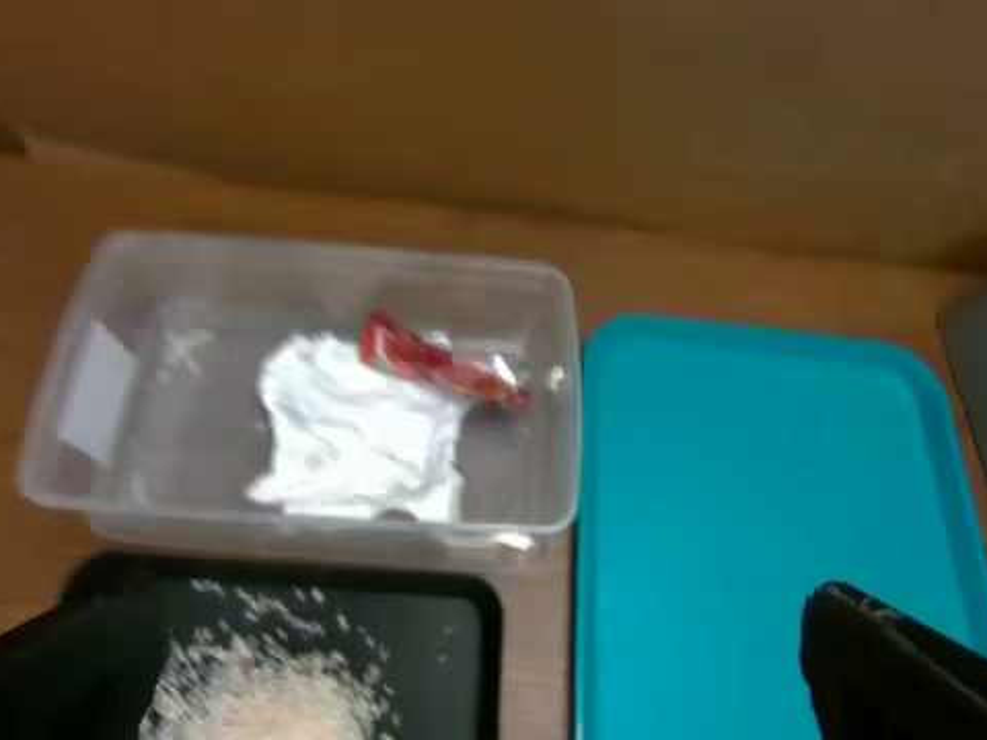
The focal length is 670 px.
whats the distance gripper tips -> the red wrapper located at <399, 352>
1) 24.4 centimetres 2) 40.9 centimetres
2)
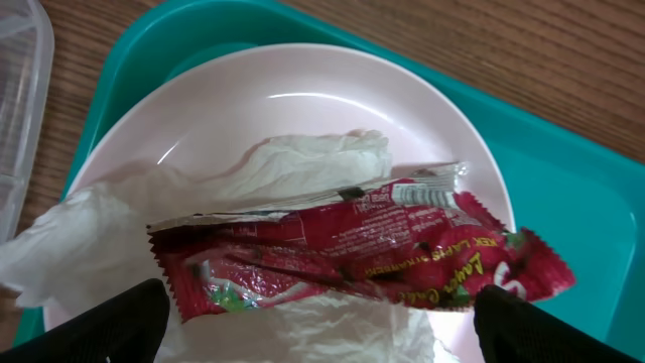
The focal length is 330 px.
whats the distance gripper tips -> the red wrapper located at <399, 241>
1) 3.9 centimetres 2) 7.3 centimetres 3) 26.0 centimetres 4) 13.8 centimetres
1)
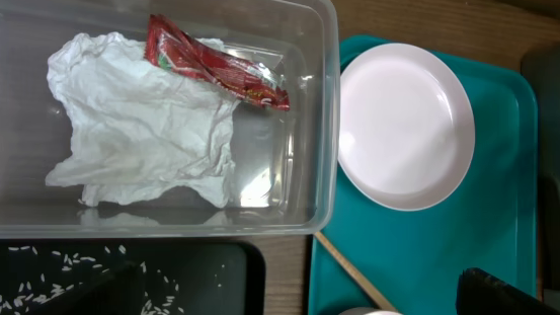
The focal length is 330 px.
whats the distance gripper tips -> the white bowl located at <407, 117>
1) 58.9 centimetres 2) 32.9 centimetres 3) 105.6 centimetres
2)
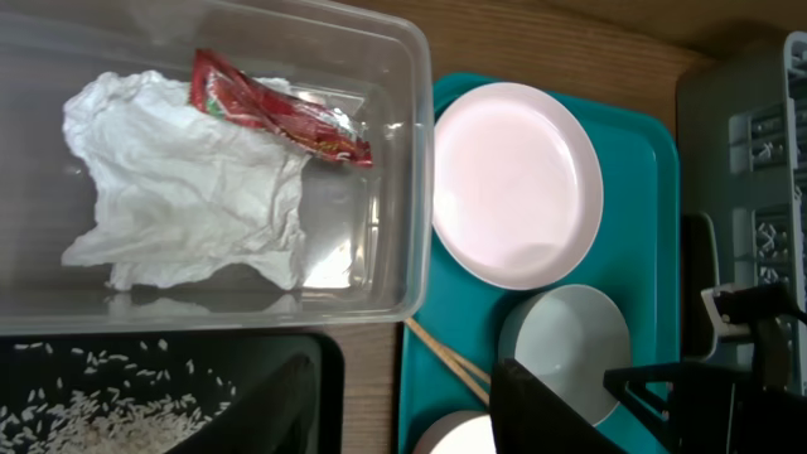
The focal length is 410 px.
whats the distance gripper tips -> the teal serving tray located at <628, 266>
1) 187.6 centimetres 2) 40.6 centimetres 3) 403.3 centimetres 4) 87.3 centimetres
2)
